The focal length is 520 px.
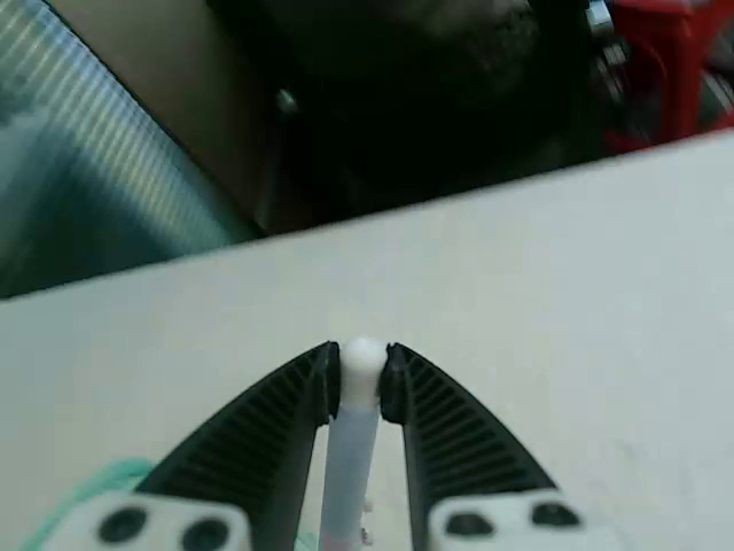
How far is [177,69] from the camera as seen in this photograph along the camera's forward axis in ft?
2.956

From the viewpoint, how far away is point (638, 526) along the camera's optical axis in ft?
0.990

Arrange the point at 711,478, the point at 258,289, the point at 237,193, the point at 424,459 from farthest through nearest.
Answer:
1. the point at 237,193
2. the point at 258,289
3. the point at 711,478
4. the point at 424,459

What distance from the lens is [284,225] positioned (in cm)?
115.5

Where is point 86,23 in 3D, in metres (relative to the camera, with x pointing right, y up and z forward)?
(-0.425, 0.366, 0.750)

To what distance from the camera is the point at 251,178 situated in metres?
1.063

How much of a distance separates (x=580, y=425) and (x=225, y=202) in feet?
2.746

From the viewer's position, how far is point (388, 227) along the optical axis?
0.500 meters

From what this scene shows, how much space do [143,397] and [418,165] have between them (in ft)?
1.636

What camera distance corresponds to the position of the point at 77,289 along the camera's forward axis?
0.613 meters

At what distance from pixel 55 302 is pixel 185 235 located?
1.381 ft

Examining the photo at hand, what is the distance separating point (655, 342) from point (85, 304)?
575mm

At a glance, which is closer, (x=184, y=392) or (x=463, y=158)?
(x=184, y=392)

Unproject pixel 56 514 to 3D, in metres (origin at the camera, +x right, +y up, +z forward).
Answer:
(-0.277, -0.205, 0.442)

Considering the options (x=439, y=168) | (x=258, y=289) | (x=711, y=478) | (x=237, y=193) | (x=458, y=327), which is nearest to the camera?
(x=711, y=478)

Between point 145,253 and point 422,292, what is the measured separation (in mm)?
678

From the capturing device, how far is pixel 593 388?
0.353 m

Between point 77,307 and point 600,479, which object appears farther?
point 77,307

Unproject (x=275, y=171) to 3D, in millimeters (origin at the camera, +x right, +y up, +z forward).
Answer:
(-229, 230, 1143)

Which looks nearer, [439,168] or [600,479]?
[600,479]

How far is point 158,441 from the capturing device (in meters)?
0.451

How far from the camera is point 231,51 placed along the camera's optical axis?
103.6 cm

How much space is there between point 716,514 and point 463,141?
57.8 cm
